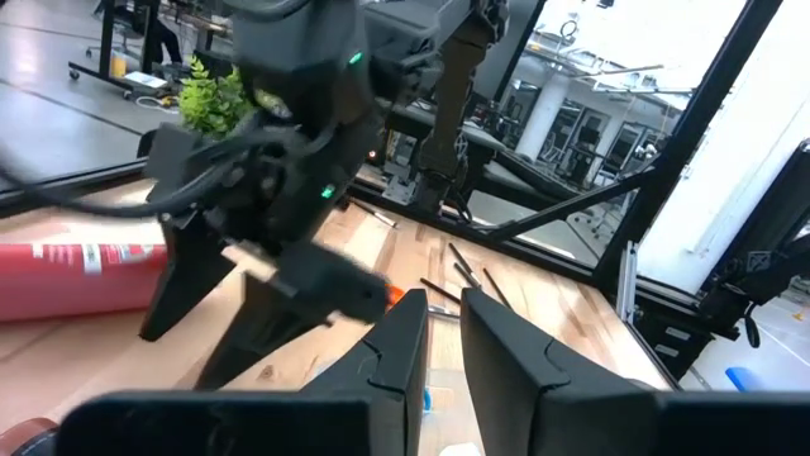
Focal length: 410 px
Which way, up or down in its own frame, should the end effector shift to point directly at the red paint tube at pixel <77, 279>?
Down.

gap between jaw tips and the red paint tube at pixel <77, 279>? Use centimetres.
About 29.0 cm.

